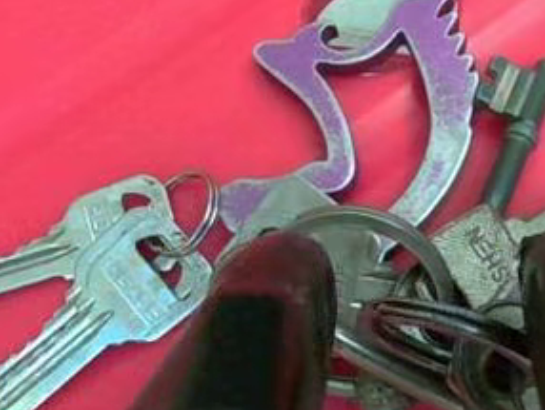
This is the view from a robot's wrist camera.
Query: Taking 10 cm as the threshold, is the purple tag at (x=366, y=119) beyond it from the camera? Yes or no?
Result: Yes.
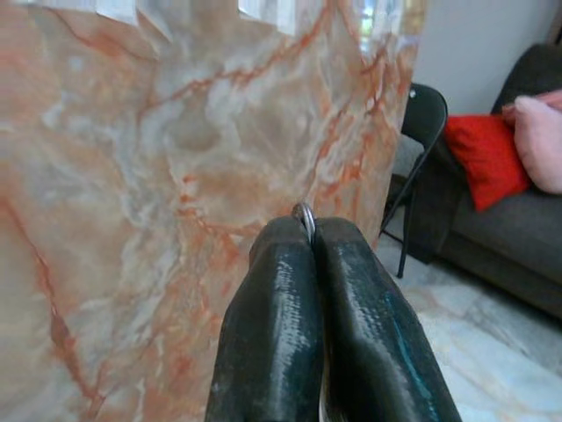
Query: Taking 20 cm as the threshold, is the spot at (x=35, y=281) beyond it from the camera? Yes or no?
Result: Yes.
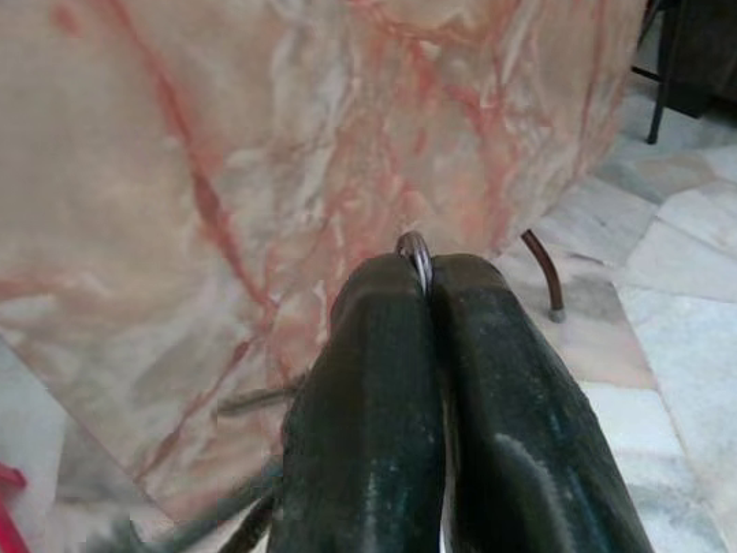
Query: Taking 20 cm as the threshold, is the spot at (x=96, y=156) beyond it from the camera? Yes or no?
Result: Yes.
